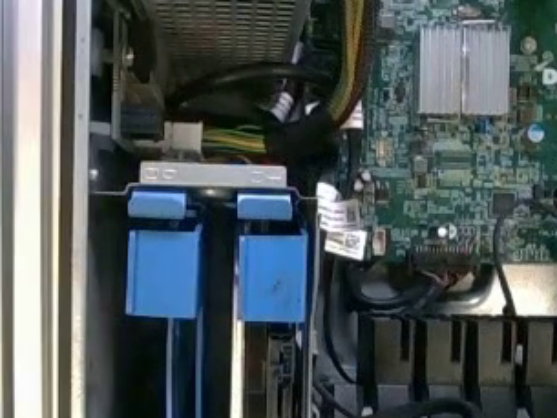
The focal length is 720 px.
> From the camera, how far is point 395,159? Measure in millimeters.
363 mm
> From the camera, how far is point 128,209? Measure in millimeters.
226 mm
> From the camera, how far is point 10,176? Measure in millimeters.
373 mm
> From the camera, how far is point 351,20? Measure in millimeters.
284 mm
